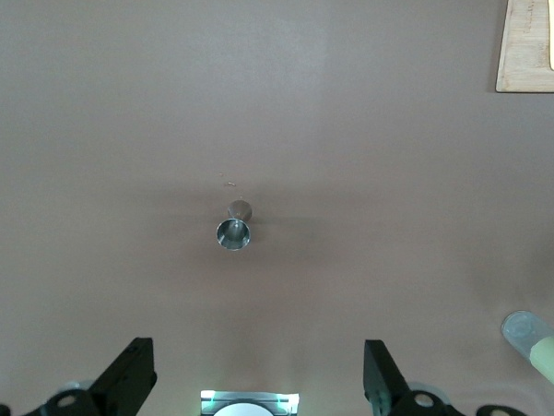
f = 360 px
(1) what is distance of the spot at pixel <424, 152> to the camera
A) 0.95 m
B) 1.53 m
C) 2.45 m
D) 0.60 m
Solution: D)
(2) From the camera, how far is the spot at pixel <443, 51>?
A) 0.55 m
B) 1.10 m
C) 0.78 m
D) 0.39 m
Solution: A)
(3) the spot at pixel <170, 322> or the spot at pixel <275, 68> nearer to camera
A) the spot at pixel <170, 322>
B) the spot at pixel <275, 68>
Solution: B)
(4) From where this photo was taken, how far away is the spot at pixel <127, 219>?
A) 0.36 m
B) 0.62 m
Solution: B)
(5) How far does the camera sit from the spot at pixel <37, 240>?
A) 1.19 m
B) 0.62 m
Solution: B)
(6) Looking at this photo, what's the depth of the spot at pixel <135, 336>?
A) 0.99 m
B) 1.46 m
C) 0.68 m
Solution: C)
